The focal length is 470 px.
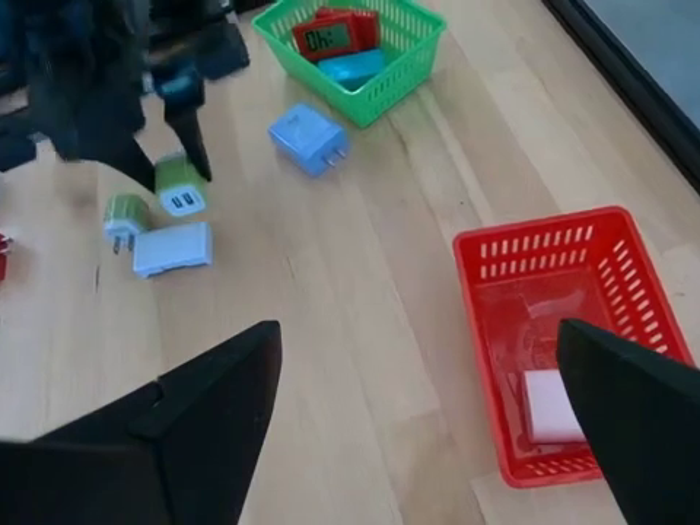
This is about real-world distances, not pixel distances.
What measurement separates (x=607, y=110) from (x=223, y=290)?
14.11 inches

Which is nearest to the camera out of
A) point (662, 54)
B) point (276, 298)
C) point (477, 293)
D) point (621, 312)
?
point (621, 312)

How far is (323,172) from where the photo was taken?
1.389 ft

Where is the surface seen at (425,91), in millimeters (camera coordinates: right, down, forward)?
(71, -162, 443)

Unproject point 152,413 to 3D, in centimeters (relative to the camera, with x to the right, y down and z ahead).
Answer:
(-2.7, 2.1, 6.6)

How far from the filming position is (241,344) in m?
0.092

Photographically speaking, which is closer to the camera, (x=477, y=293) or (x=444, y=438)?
(x=444, y=438)

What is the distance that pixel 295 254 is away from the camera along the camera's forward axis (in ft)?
1.283

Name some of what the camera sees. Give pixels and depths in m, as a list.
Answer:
- red basket (535,311): 0.328 m

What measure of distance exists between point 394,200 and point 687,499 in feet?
1.120

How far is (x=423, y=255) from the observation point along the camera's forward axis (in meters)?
0.368

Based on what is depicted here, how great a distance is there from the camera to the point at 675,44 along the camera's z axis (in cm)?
144.7

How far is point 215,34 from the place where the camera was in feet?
1.000

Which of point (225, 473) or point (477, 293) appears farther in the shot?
point (477, 293)

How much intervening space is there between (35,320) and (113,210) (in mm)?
112

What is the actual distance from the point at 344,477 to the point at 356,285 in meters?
0.136

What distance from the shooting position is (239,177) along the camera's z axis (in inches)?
17.32

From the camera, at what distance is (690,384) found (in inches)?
2.72
